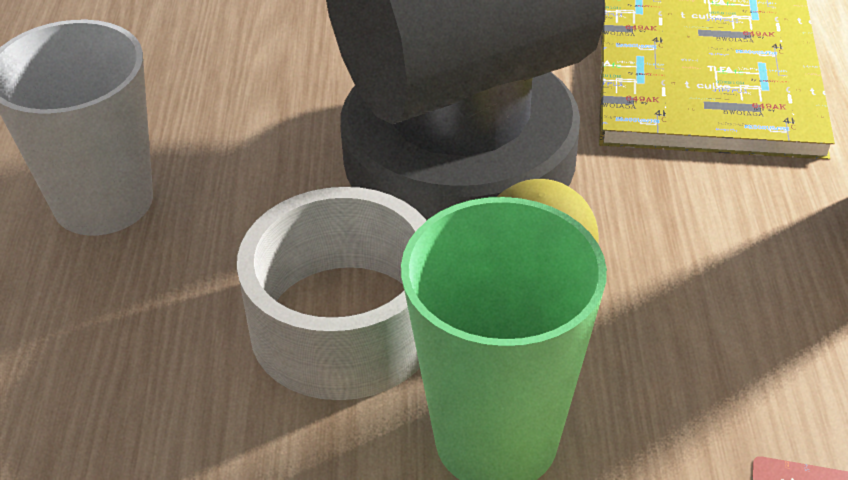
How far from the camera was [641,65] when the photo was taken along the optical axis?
2.266 feet

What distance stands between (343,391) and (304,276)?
0.263ft

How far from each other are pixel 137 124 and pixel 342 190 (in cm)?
10.9

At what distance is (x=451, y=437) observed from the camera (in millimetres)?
480

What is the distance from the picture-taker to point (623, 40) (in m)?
0.709

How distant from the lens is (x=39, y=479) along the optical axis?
50.9 centimetres

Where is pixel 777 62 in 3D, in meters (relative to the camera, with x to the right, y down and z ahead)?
(0.207, -0.104, 0.690)

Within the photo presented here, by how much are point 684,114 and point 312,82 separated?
0.219m

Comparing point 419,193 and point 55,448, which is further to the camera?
point 419,193

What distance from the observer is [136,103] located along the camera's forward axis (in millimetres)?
573

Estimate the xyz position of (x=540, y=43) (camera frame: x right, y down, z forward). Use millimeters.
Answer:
(55, -93, 555)

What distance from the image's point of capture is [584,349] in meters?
0.448

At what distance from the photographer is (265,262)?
55.5 centimetres

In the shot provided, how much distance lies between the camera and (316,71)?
712 mm

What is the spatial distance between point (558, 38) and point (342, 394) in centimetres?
19.5

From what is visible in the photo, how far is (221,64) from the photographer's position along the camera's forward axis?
719mm

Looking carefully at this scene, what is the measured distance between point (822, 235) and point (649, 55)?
158 mm

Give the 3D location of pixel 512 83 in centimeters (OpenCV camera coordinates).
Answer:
(4.4, -7.7, 58.2)

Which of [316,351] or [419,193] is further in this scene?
[419,193]

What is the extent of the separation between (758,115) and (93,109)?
35.7 cm
